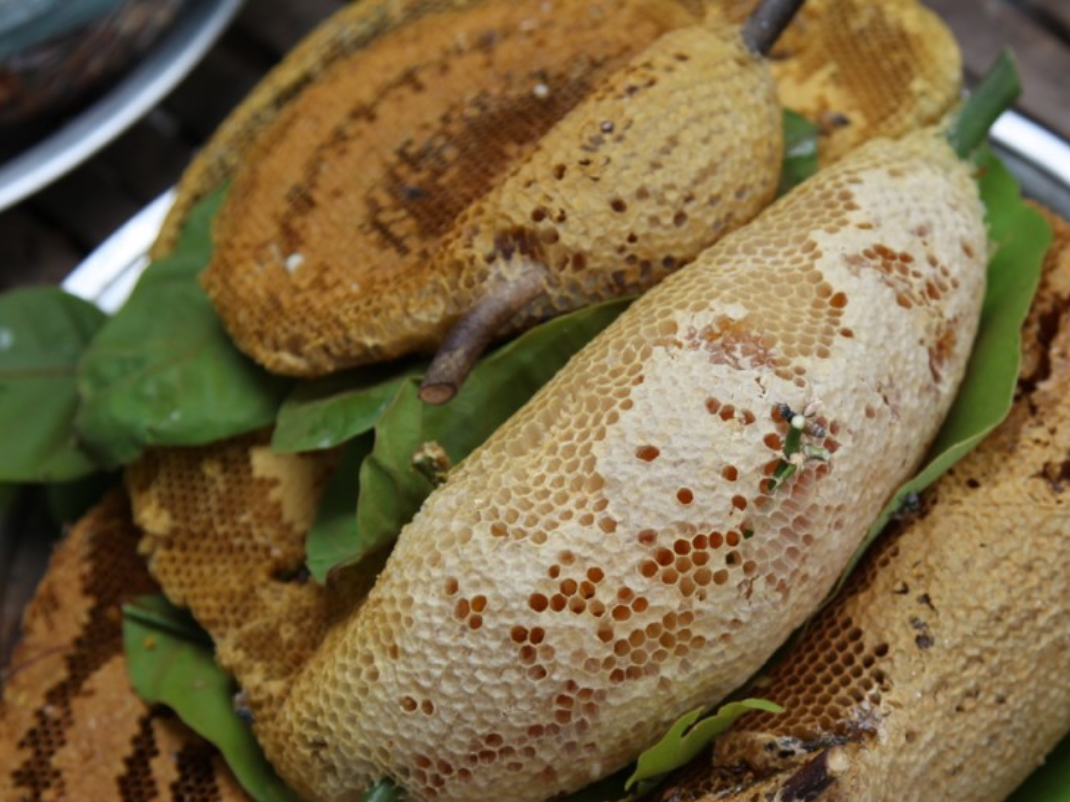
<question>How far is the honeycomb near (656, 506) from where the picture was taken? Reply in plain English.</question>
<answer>Depth: 14.3 in.</answer>
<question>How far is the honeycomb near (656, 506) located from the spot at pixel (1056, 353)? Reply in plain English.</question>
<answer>About 3.7 in.</answer>
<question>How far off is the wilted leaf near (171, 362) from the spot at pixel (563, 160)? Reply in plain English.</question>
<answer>Roughly 3.8 in in a straight line.</answer>
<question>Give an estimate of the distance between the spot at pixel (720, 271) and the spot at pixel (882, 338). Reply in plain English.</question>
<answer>roughly 1.2 in</answer>
